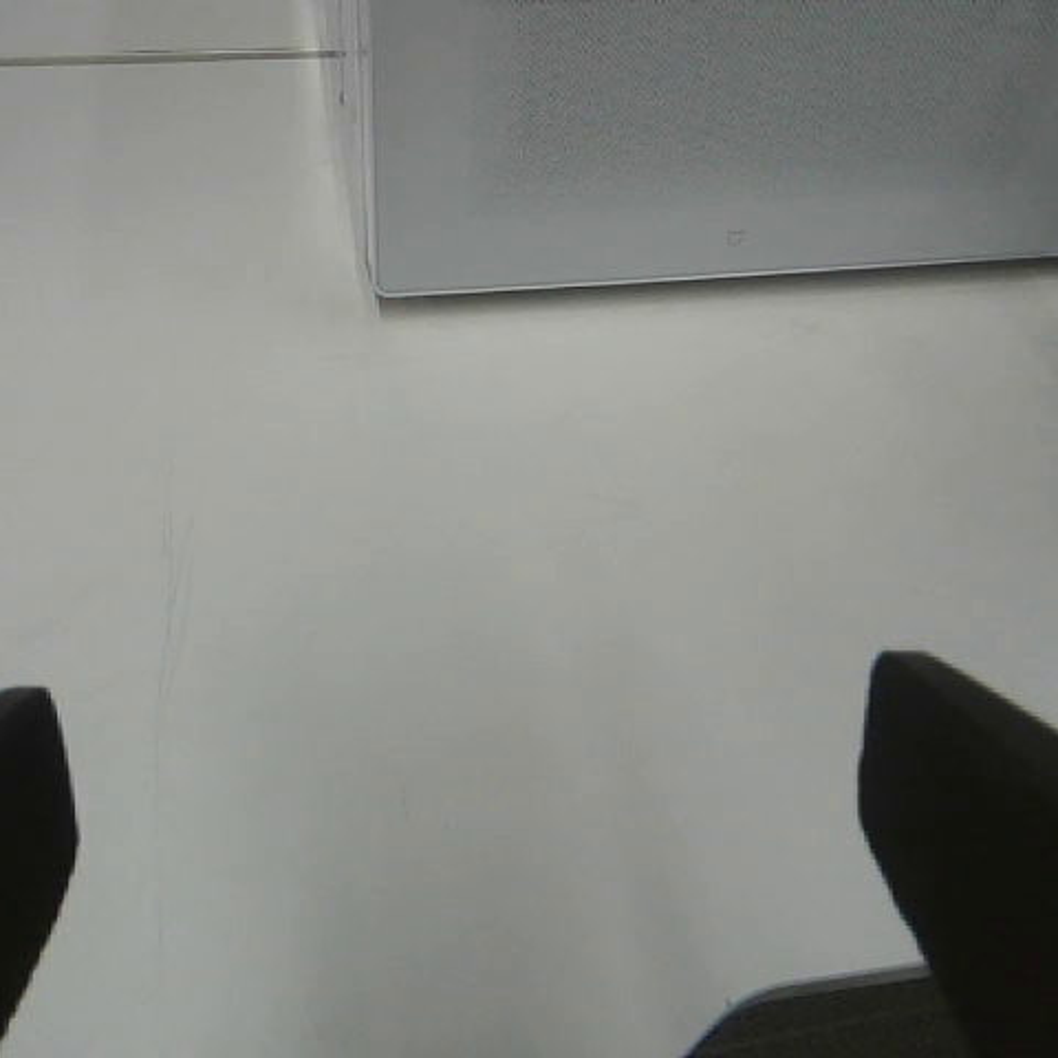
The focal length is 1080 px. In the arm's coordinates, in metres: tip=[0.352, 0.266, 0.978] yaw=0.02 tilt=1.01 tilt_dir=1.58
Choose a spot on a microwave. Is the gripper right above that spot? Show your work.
Microwave: pixel (532, 142)
Where the gripper would land: below the image
Error right in the image ≈ 0.033 m
Error up in the image ≈ 0.350 m
Image right, in the arm's axes = (cos(yaw), sin(yaw)) = (cos(0.02), sin(0.02)) = (1.000, 0.020)
Image up, in the arm's axes = (-sin(yaw), cos(yaw)) = (-0.020, 1.000)
Move = error right × image right + error up × image up = 0.033 × (1.000, 0.020) + 0.350 × (-0.020, 1.000) = (0.026, 0.351) m
Target = tip + move = (0.352, 0.266) + (0.026, 0.351) = (0.378, 0.617) m
Distance to move = √(0.026² + 0.351²) = 0.352 m
Lined up (within 0.02 m)? 0.352 ≥ 0.02, so no
